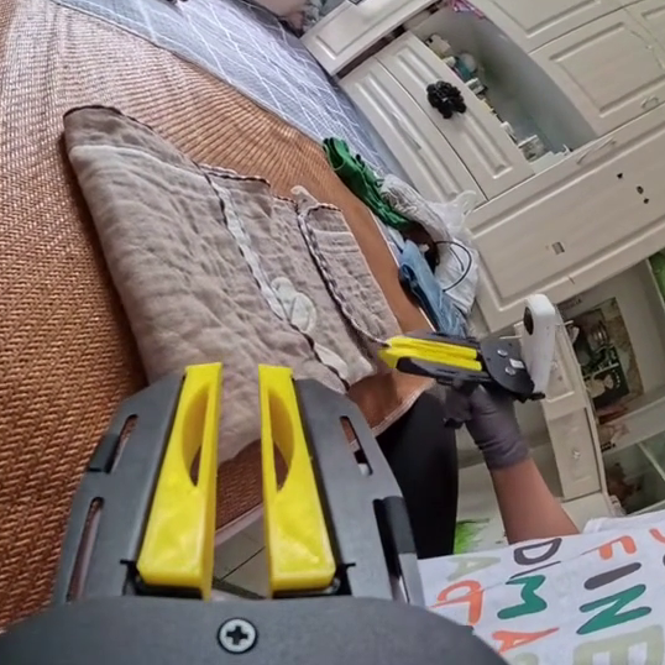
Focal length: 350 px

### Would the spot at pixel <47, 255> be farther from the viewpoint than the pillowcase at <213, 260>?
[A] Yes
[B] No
[B]

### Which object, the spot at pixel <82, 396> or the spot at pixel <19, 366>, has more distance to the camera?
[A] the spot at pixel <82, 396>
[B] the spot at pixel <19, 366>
[A]

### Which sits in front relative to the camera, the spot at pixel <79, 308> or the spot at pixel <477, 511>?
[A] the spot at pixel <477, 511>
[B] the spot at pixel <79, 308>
[B]

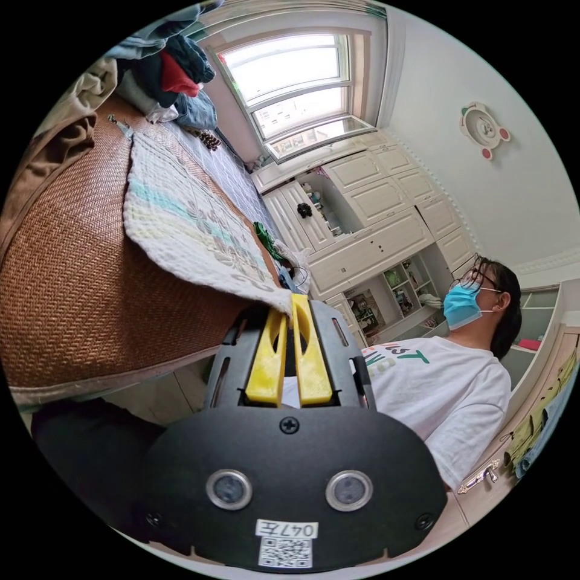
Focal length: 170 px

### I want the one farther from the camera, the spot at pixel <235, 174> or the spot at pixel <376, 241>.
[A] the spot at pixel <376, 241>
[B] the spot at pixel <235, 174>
[A]

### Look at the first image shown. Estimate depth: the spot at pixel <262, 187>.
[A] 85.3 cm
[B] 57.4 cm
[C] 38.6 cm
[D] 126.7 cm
[B]

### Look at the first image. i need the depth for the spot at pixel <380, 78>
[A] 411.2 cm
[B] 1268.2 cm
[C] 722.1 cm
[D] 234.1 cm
[D]

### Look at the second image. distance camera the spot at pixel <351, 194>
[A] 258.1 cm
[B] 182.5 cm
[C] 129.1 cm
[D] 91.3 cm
[A]

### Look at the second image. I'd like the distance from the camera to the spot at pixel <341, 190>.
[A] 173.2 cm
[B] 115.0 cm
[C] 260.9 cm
[C]

